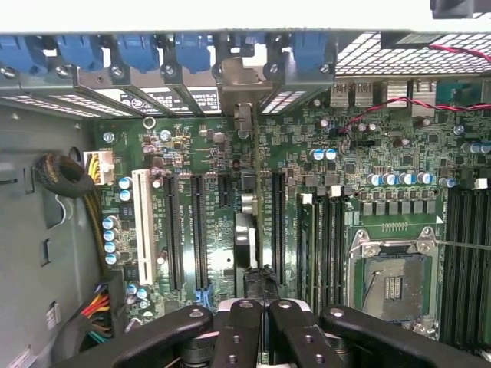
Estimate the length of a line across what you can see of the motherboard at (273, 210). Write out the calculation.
Actual size ≈ 27.2 cm
Opposite edges: (102, 201), (446, 221)
Size in pixels = sqrt((446 - 102)^2 + (221 - 201)^2) = 345 px
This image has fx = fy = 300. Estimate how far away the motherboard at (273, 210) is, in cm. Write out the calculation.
Depth = focal length * actual size / size in pixels = 300 * 27.2 / 345 = 23.7 cm
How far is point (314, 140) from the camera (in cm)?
23.0
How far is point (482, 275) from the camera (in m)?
0.249
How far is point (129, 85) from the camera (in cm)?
12.0
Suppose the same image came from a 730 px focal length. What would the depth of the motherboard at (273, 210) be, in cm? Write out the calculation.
Depth = focal length * actual size / size in pixels = 730 * 27.2 / 345 = 57.6 cm
